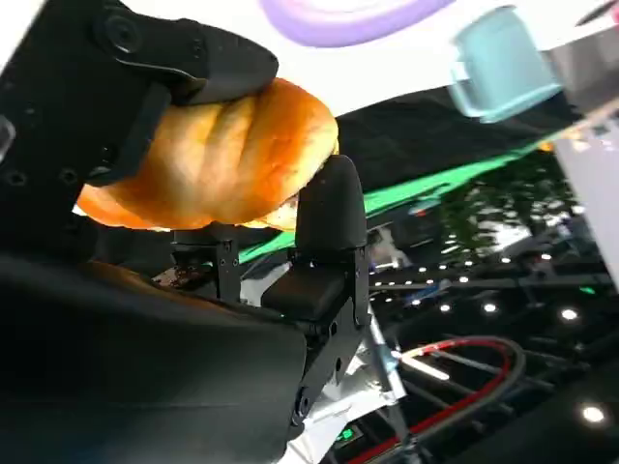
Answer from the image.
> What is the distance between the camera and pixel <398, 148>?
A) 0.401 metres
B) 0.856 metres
B
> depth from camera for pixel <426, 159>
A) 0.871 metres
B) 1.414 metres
A
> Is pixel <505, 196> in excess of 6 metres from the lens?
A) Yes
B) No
B
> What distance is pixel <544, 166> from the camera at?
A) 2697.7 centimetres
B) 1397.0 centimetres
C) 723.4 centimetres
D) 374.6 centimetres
D
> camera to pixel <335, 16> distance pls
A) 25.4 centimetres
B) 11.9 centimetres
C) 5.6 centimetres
A
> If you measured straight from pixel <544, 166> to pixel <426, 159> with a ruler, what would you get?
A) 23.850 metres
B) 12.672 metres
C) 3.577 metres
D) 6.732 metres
C
